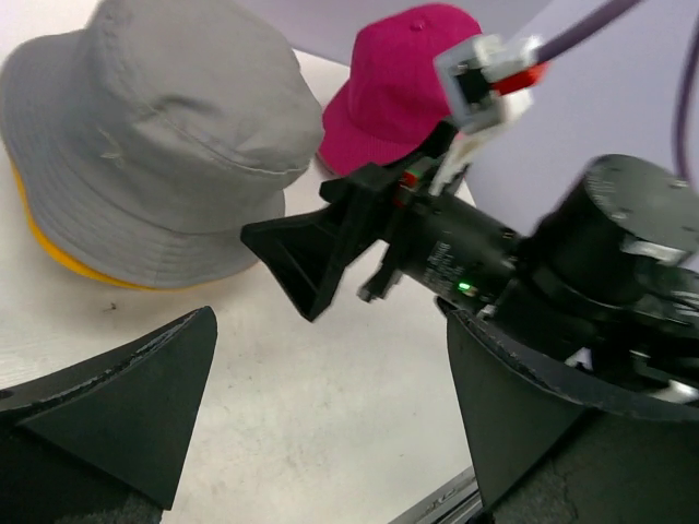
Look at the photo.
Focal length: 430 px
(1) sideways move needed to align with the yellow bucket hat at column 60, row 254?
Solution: left by 19.4 centimeters
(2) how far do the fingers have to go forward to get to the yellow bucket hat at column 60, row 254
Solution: 10.7 centimeters
